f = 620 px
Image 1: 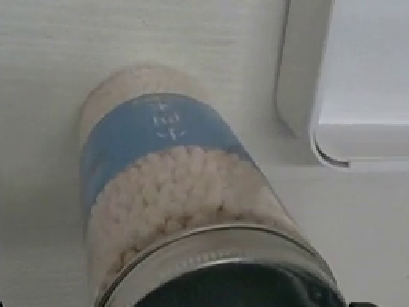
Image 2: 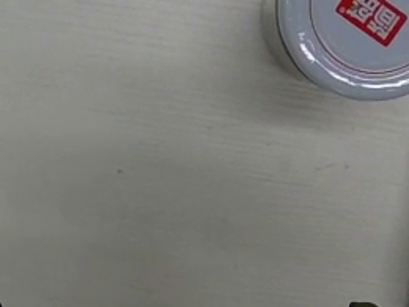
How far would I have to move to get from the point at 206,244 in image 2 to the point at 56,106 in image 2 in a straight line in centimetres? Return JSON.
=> {"result_cm": 10.1}
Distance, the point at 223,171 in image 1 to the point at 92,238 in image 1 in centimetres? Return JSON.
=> {"result_cm": 3.8}
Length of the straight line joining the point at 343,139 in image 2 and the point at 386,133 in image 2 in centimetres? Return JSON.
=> {"result_cm": 2.0}
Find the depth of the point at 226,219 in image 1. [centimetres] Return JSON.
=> {"result_cm": 13.4}
